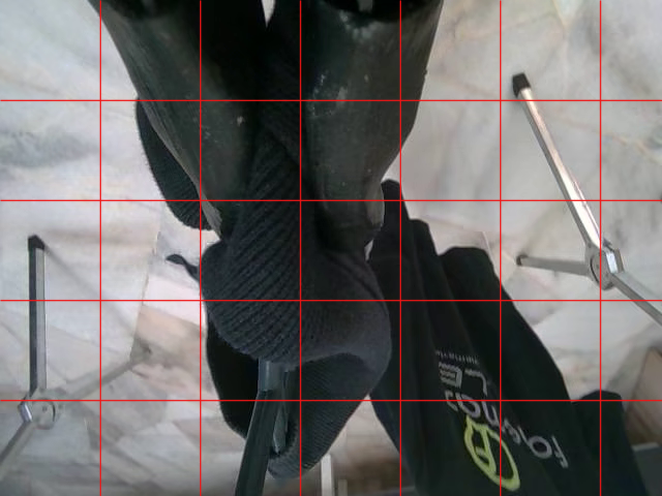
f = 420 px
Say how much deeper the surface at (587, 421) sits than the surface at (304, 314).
50.4 centimetres
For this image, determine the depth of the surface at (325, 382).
12.8 centimetres
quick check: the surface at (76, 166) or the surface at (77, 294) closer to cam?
the surface at (76, 166)
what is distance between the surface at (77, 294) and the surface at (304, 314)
117.0 centimetres
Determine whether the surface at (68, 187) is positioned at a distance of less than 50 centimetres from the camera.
no
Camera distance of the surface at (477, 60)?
76.4 centimetres
